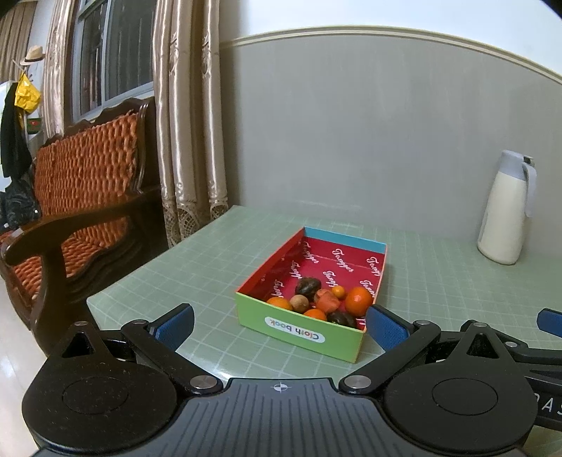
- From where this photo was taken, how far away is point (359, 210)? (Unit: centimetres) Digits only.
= 71.0
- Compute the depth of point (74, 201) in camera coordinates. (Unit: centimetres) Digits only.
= 96.2
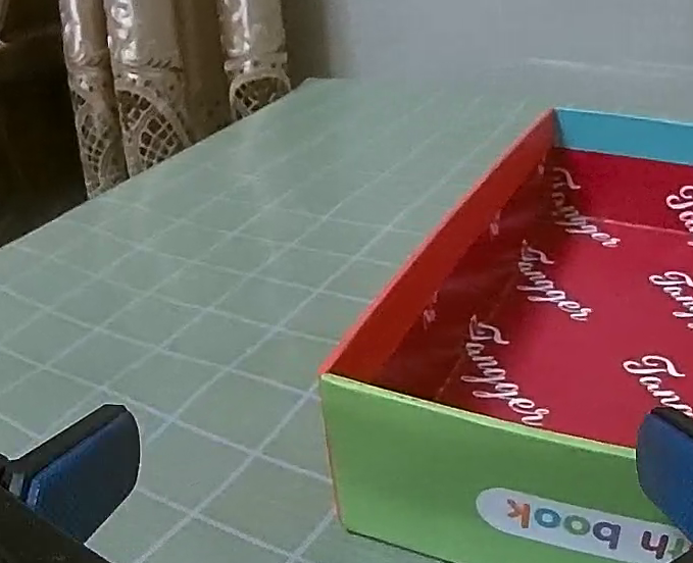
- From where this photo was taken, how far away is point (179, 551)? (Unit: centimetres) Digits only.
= 21.1
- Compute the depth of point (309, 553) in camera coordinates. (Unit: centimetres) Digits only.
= 20.8
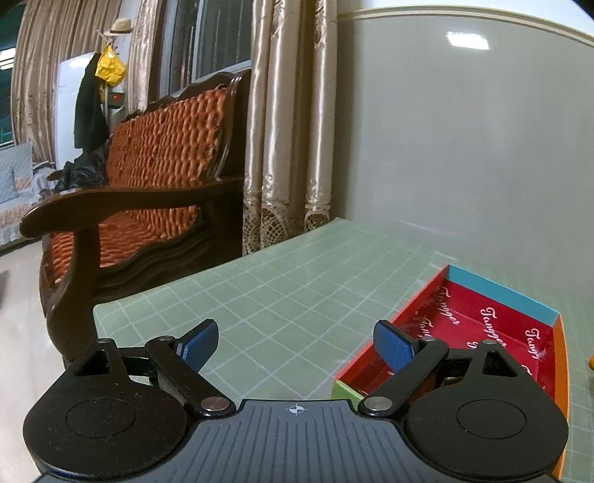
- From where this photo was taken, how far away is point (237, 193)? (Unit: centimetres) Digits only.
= 70.3
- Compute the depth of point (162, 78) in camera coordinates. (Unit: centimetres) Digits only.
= 135.4
